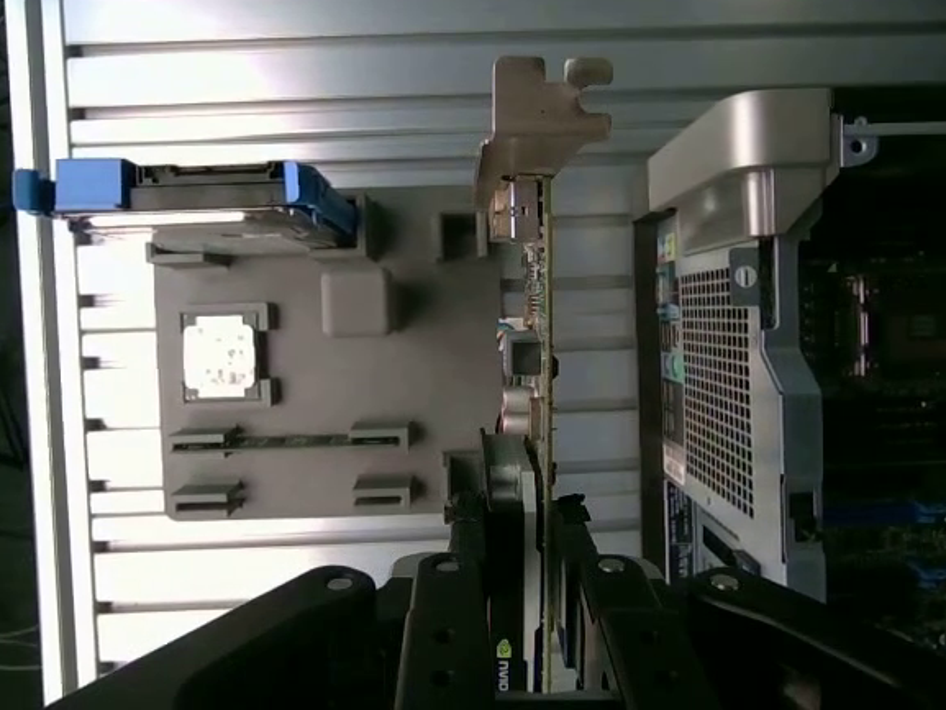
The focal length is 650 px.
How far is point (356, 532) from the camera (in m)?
0.42
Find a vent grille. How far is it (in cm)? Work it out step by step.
Position in the image: (714, 323)
Opposite edges: (713, 271), (720, 494)
Size in the image = √((720 − 713)² + (494 − 271)²) = 223 px
Physical size ≈ 10.9 cm
Distance = focal length × physical size ÷ size in the image = 650 × 10.9 ÷ 223 = 31.8 cm
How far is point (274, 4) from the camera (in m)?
0.41
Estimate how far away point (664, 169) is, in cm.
33.3
